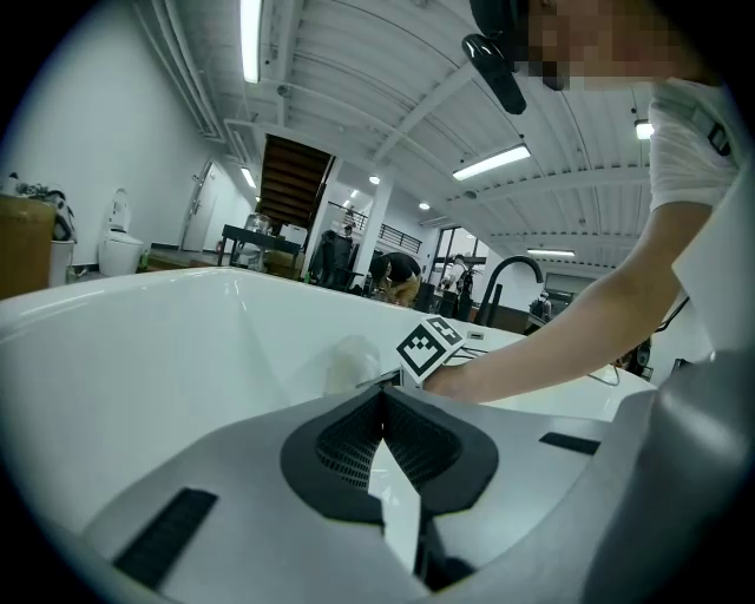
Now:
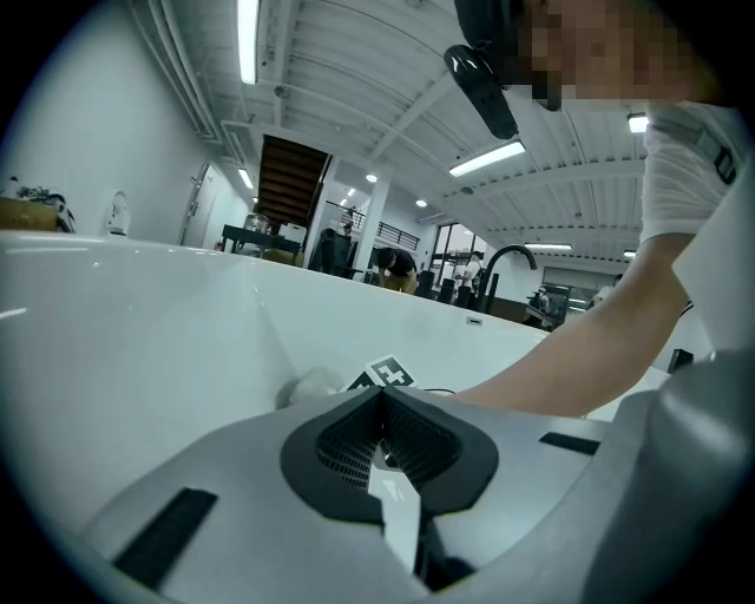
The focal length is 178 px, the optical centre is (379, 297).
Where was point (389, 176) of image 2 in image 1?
[392, 178]
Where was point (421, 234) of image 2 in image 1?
[424, 237]
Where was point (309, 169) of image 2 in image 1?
[312, 169]
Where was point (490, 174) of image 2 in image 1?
[493, 178]
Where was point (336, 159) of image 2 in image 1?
[339, 160]
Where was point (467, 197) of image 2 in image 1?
[471, 201]
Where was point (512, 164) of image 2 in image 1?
[516, 169]
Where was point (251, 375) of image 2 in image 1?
[239, 393]
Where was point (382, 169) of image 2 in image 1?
[385, 171]
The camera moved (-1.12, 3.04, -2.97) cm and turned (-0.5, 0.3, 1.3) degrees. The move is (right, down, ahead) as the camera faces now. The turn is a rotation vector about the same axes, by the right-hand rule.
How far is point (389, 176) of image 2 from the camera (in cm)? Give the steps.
Same point in image 1: (392, 178)
Lens distortion: too large to triangulate
Depth ~ 287.8 cm
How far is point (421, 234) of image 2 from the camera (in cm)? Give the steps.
Same point in image 1: (424, 237)
Lens distortion: small
Without the rotation = (424, 237) rotated by (0.5, -0.3, -1.3) degrees = (422, 234)
Disparity in x = 422 - 421 = 1 px, too small to triangulate
Depth ~ 600.7 cm
